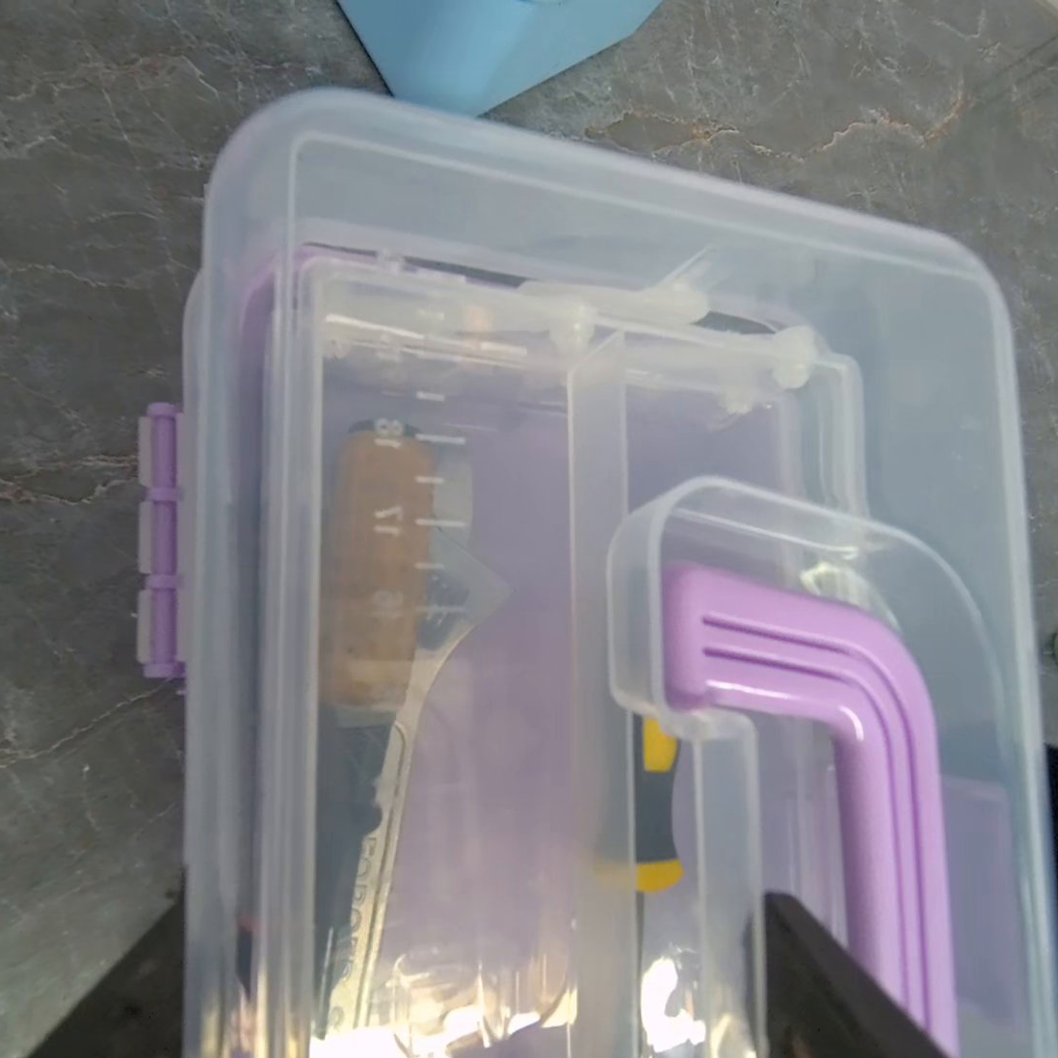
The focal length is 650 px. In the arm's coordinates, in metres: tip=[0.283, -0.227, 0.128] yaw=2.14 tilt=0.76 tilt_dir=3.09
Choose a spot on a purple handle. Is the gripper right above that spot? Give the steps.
Purple handle: at (769, 652)
Where the gripper would land: (277, 795)
Offset right in the picture ≈ 0.044 m
Offset up in the picture ≈ 0.039 m
Picture right, in the arm's axes = (cos(yaw), sin(yaw)) = (cos(2.14), sin(2.14)) = (-0.539, 0.842)
Picture up, in the arm's axes = (-sin(yaw), cos(yaw)) = (-0.842, -0.539)
Move = offset right × picture right + offset up × picture up = 0.044 × (-0.539, 0.842) + 0.039 × (-0.842, -0.539) = (-0.057, 0.016) m
Goal = tip + move = (0.283, -0.227) + (-0.057, 0.016) = (0.226, -0.211) m
Distance to move = √((-0.057)² + 0.016²) = 0.059 m
Lined up (within 0.02 m)? 0.059 ≥ 0.02, so no
